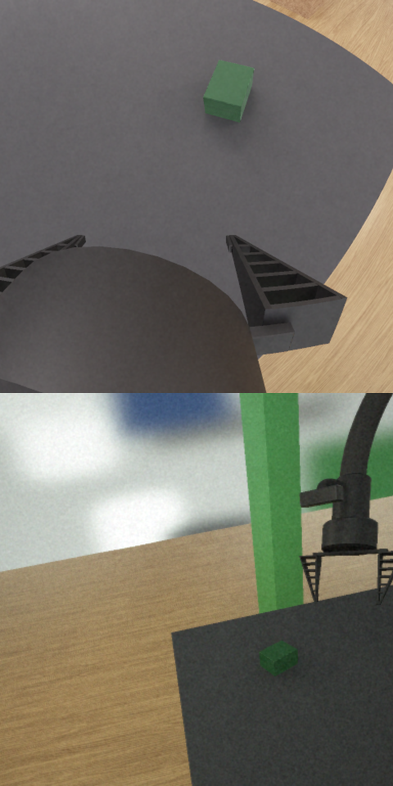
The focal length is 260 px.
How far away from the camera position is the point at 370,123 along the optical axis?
219 mm

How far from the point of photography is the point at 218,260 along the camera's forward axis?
0.673 ft

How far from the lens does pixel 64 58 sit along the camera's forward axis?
0.281 metres

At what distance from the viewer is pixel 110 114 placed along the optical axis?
0.248m

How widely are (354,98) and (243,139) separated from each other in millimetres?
135

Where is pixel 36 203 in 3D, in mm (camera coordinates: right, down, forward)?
(-165, 7, 234)

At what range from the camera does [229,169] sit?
0.222 m

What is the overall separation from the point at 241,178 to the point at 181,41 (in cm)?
17.7

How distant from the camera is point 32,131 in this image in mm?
257

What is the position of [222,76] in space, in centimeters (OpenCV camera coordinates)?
(2.4, -10.6, 21.4)

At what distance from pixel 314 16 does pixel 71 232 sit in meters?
1.778

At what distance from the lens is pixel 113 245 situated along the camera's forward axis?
216 millimetres

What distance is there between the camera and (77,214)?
22.7 cm

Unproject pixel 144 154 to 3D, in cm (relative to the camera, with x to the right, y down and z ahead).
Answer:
(-4.7, -3.8, 23.3)

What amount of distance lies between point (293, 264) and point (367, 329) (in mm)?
1057

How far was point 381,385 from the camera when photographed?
30.14 inches
